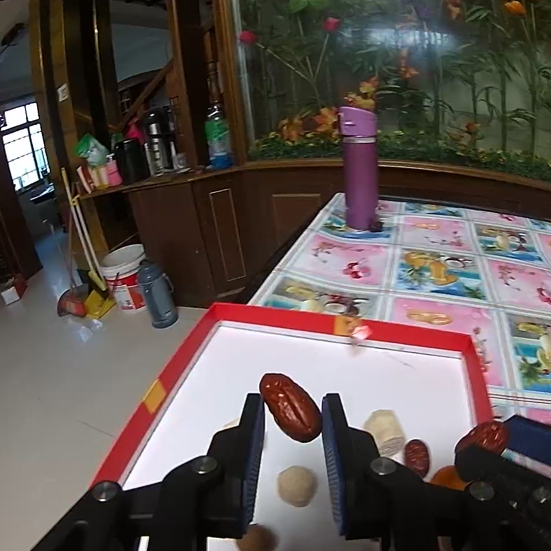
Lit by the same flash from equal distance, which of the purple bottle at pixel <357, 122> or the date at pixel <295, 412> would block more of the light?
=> the purple bottle
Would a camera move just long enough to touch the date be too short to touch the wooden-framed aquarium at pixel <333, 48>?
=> yes
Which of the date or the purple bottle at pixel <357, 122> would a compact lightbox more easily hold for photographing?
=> the date
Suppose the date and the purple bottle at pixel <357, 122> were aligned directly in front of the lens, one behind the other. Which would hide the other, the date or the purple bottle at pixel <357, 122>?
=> the date
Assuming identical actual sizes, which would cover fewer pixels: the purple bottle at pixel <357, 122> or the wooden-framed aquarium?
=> the wooden-framed aquarium
